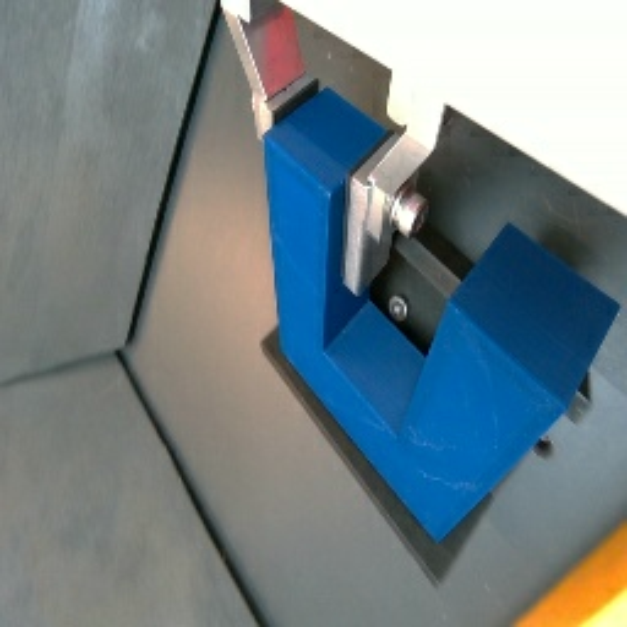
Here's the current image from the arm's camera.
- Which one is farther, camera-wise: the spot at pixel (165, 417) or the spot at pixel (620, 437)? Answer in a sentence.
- That's the spot at pixel (165, 417).
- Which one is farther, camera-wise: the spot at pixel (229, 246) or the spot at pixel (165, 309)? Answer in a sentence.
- That's the spot at pixel (165, 309).
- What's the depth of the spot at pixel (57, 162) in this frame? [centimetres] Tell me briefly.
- Looks like 28.7 centimetres.
